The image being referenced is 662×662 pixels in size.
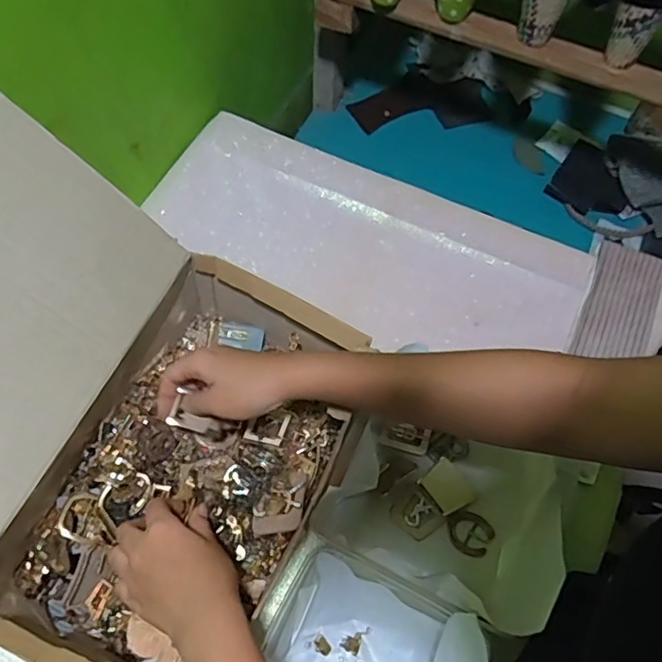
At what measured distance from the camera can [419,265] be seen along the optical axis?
678mm

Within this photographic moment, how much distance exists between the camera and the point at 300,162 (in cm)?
73.3

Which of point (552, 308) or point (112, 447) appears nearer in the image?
point (112, 447)

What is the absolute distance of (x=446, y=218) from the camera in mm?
700

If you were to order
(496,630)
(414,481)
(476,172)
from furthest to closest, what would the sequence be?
(476,172), (414,481), (496,630)

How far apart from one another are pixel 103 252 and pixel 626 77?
2.022 feet

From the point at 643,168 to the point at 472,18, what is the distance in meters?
0.397

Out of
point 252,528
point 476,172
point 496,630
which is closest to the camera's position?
point 496,630

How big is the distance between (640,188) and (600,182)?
6.3 cm

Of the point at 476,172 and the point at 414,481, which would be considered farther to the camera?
the point at 476,172

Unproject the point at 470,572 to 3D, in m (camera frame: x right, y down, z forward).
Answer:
(0.131, 0.227, 0.519)

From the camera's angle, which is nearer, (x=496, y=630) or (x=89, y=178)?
(x=496, y=630)

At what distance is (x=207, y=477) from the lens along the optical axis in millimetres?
488

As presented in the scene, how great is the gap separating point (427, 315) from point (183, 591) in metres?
0.409

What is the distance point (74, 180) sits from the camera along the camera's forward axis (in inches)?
18.80

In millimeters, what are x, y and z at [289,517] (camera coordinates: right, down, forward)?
(-35, 157, 465)

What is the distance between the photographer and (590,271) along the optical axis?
26.07 inches

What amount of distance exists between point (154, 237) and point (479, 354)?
0.300 m

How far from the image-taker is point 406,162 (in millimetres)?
988

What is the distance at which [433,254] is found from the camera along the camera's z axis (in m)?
0.684

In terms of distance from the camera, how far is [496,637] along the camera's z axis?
0.431m

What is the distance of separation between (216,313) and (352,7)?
0.442 m

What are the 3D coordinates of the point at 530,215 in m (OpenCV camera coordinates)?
(0.325, -0.183, 0.947)
